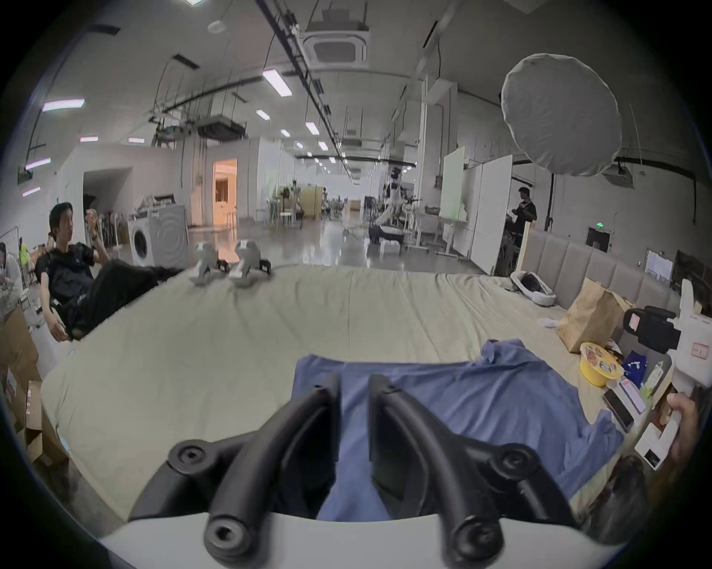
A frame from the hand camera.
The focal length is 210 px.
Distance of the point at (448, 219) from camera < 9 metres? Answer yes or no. Yes.
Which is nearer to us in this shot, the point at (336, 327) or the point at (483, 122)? The point at (336, 327).
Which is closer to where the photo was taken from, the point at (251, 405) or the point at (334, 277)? The point at (251, 405).
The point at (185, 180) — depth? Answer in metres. 4.639 metres.
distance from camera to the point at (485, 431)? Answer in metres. 0.281 metres.
